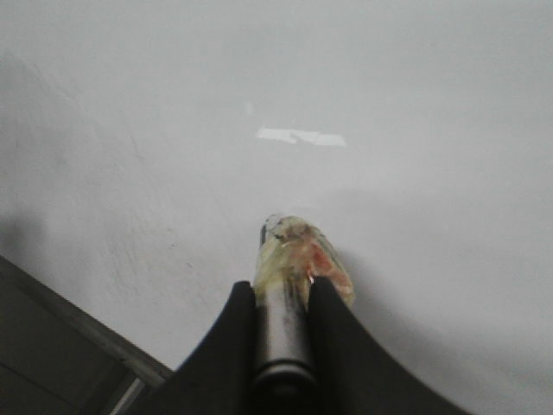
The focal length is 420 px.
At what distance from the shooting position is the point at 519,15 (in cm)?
13.7

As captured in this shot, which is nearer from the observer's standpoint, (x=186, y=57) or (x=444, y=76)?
(x=444, y=76)

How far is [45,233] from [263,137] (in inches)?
10.44

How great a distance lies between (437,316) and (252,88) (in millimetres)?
133

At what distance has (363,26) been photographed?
0.170m

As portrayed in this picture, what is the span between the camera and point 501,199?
147mm

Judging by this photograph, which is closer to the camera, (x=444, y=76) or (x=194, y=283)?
(x=444, y=76)

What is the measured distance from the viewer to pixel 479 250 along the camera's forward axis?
15.4cm

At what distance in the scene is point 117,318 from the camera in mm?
324

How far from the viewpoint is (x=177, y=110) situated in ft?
0.810

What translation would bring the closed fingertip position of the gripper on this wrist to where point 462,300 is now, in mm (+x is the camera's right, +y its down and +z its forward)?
(68, 7, 43)

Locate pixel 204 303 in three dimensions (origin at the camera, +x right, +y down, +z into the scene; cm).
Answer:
(-4.6, 6.4, 25.7)

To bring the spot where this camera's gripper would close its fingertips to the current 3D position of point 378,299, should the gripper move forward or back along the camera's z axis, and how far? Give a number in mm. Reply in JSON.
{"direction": "forward", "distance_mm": 66}

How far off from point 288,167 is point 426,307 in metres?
0.086

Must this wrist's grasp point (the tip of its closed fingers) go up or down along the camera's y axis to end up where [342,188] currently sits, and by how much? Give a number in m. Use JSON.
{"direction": "up", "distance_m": 0.036}

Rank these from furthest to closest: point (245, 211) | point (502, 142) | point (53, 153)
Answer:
point (53, 153)
point (245, 211)
point (502, 142)

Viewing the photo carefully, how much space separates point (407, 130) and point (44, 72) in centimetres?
29.7

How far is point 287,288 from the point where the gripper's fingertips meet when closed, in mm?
13

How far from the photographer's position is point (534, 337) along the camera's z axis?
14.7 centimetres

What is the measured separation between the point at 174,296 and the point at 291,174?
127 mm

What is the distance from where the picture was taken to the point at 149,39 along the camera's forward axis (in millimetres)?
253

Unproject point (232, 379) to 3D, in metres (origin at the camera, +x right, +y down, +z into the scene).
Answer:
(-0.008, 0.030, 0.070)

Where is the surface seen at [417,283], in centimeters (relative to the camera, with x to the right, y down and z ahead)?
(5.5, 3.4, 17.1)

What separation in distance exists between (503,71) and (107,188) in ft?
0.845

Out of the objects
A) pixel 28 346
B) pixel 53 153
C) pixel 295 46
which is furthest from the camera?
pixel 28 346

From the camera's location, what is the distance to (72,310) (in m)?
0.365

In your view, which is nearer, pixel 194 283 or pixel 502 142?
pixel 502 142
